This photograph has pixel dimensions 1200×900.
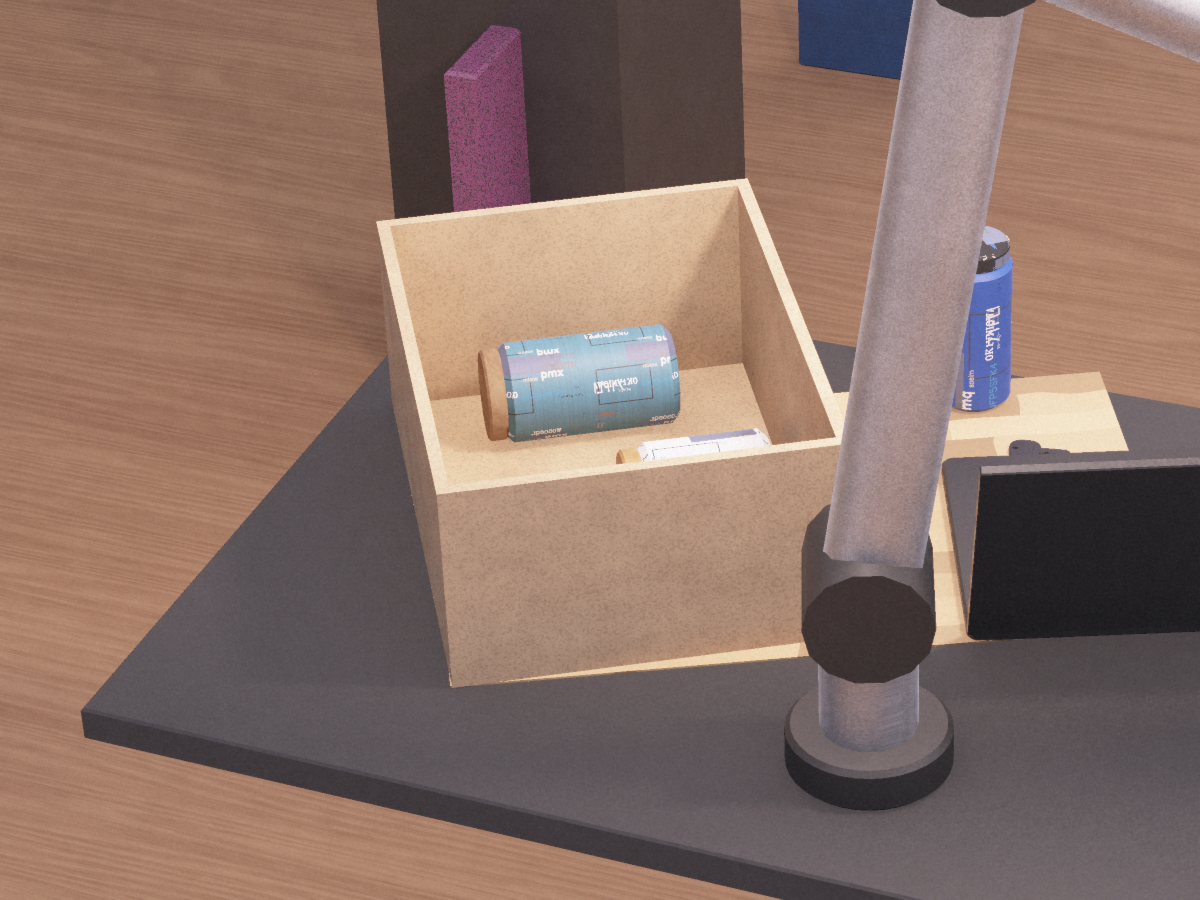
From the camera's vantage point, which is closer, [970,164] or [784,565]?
[970,164]

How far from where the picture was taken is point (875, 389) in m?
2.479

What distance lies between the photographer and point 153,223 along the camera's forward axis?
4.982 m

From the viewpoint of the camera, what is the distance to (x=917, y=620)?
2.553 metres

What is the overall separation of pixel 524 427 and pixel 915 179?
683mm

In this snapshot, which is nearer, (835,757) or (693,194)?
(835,757)

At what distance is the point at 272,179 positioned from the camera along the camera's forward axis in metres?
5.068

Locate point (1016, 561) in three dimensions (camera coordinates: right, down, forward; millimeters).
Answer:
(297, 80, 2707)

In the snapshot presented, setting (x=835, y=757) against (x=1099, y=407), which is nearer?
(x=835, y=757)

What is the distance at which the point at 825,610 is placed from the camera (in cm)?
255.2

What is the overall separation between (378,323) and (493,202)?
20.41 inches

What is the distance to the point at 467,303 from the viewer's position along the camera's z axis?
120.34 inches

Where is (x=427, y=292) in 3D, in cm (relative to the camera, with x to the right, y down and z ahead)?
(-13.8, -12.6, 304.5)

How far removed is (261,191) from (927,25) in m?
2.781

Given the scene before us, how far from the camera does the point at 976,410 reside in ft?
10.006

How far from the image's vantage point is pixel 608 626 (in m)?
2.767

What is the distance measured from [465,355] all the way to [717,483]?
428 mm
